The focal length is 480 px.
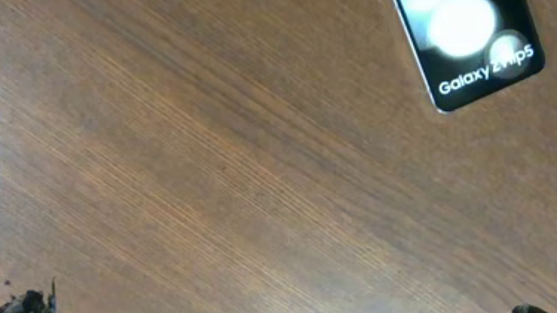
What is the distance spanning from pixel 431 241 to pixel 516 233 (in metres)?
0.055

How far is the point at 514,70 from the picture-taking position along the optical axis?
10.95 inches

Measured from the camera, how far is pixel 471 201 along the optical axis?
297 mm

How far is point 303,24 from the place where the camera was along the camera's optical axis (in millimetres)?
277

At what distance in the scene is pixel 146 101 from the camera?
279mm

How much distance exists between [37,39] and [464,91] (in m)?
0.245

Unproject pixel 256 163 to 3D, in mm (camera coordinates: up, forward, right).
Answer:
(-4, 288, -13)

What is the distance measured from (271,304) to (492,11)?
0.719 ft

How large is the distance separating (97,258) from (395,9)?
0.757ft

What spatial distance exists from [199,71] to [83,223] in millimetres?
113

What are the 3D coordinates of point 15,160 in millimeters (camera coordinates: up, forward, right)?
(-3, 281, -152)

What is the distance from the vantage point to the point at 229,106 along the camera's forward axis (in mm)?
282

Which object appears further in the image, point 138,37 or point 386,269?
point 386,269

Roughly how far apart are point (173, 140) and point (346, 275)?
0.442 ft

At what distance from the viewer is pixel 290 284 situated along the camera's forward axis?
0.984 ft

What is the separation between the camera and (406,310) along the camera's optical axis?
1.005 ft

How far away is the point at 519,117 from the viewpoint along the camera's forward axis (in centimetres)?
29.1

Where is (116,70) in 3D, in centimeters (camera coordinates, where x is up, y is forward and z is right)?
(4.9, 27.6, -9.2)

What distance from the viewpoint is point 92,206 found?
0.942ft

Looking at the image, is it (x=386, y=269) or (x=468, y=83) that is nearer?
(x=468, y=83)

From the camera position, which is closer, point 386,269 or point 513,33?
point 513,33
